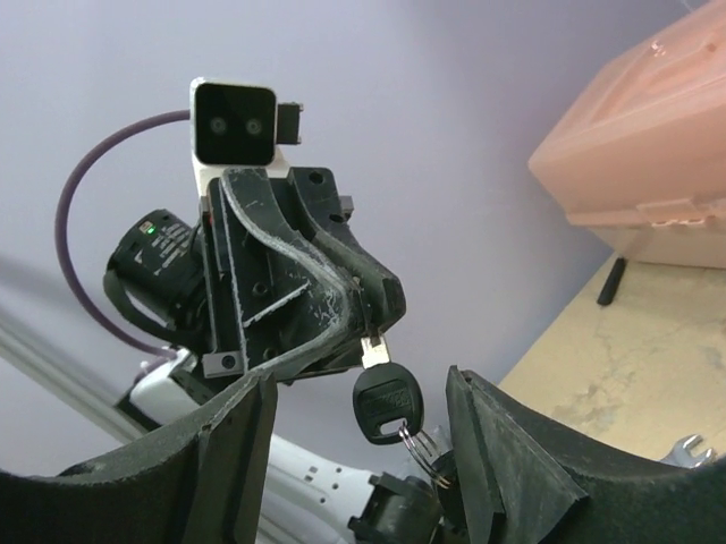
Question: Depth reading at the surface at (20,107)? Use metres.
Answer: 0.691 m

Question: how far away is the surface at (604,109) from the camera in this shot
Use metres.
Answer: 0.541 m

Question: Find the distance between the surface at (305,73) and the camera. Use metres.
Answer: 0.715 m

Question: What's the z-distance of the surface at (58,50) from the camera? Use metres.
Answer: 0.683 m

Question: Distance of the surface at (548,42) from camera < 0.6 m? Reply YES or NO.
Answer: NO

